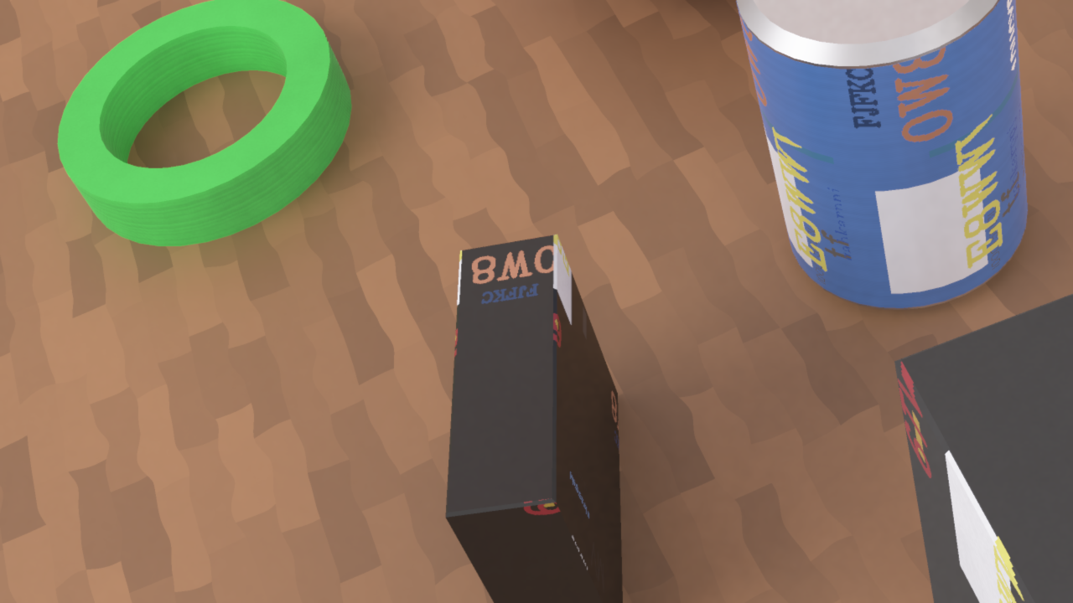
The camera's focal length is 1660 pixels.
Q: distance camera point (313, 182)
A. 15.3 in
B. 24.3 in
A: B. 24.3 in
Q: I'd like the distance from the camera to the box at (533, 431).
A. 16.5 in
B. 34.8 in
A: A. 16.5 in
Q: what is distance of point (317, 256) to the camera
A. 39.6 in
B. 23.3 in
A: B. 23.3 in
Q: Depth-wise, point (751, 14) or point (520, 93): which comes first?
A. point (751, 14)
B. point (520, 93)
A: A. point (751, 14)
